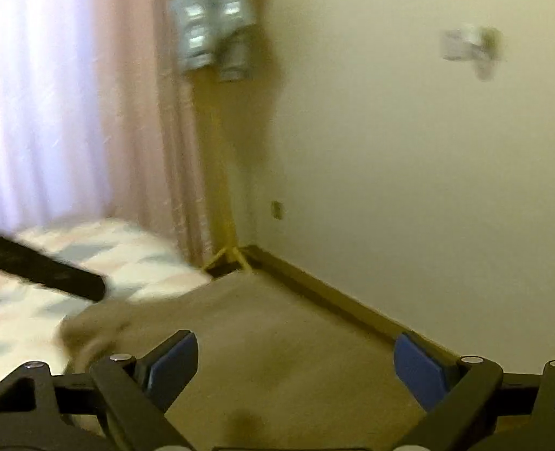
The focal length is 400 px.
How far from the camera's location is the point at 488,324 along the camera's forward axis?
1074mm

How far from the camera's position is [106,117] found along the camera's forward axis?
65.85 inches

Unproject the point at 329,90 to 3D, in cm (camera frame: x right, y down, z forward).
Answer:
(19.7, -52.1, 148.9)

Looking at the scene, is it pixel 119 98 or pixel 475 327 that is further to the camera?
pixel 119 98

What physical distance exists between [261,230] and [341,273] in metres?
0.65

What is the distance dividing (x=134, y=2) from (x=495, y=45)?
1.52 m

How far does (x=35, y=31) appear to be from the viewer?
55.26 inches

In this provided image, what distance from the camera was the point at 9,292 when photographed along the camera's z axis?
65.5cm

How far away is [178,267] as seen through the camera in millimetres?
745

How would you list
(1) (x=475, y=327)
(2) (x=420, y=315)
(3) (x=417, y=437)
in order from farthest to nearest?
(2) (x=420, y=315), (1) (x=475, y=327), (3) (x=417, y=437)

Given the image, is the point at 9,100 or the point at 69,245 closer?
the point at 69,245

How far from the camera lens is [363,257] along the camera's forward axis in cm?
153.0

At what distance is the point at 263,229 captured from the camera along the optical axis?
215.2cm

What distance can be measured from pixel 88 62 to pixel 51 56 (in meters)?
0.18

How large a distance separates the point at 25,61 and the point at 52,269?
1.76 metres

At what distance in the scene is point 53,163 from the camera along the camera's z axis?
1.58 m

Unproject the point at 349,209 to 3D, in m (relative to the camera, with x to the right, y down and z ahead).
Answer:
(0.278, -0.063, 1.540)

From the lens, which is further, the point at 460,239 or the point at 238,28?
the point at 238,28

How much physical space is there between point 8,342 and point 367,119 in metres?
1.25

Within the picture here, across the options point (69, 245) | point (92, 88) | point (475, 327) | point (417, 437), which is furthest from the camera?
point (92, 88)

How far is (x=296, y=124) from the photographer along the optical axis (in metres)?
1.72

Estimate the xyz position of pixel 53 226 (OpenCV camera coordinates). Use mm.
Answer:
(-642, -4, 1032)

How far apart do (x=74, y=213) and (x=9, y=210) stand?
0.31 m
